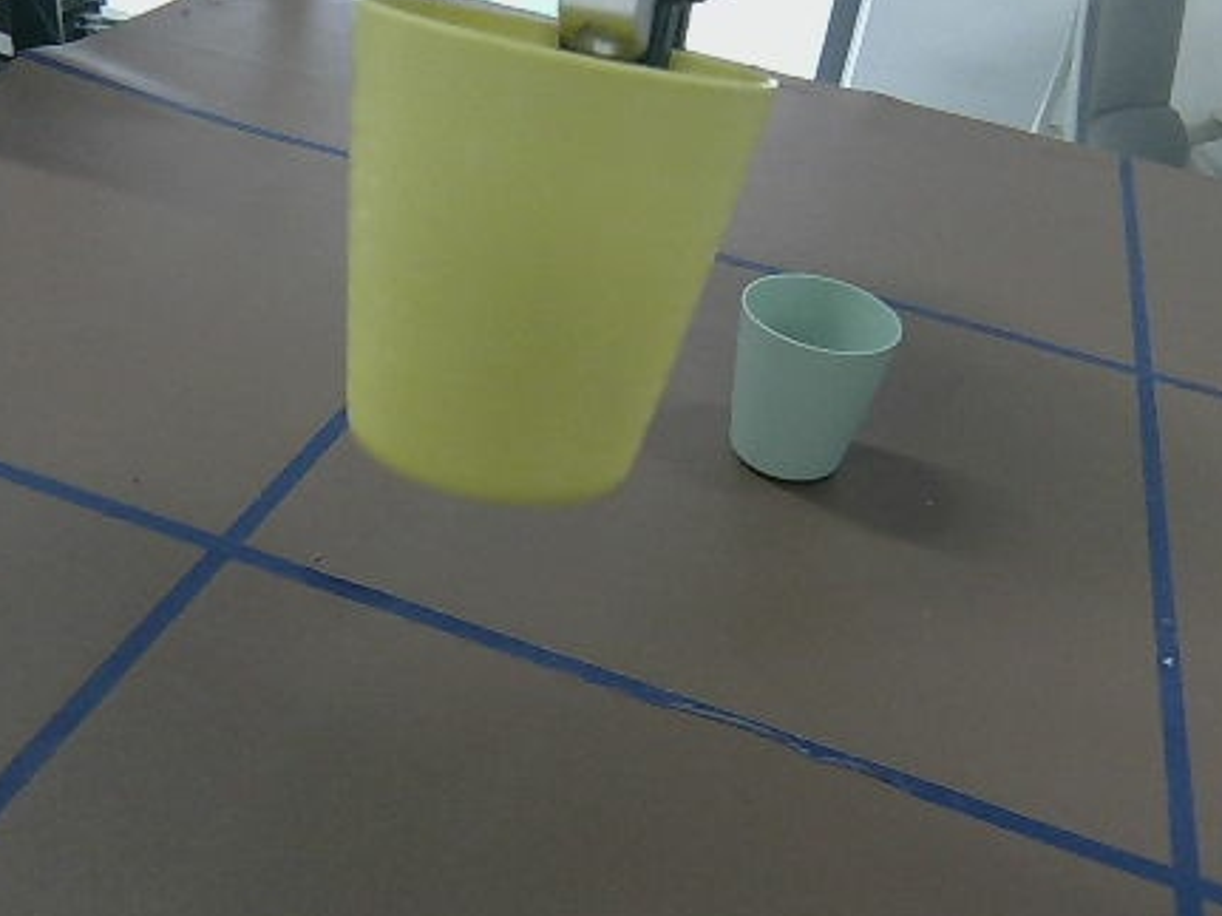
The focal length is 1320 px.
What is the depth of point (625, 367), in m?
0.28
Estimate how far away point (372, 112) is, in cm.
26.6
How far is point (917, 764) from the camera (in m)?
0.51
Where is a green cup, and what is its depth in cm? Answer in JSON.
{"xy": [798, 364], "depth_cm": 60.9}
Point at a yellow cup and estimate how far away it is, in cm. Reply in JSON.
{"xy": [545, 194], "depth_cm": 25.5}
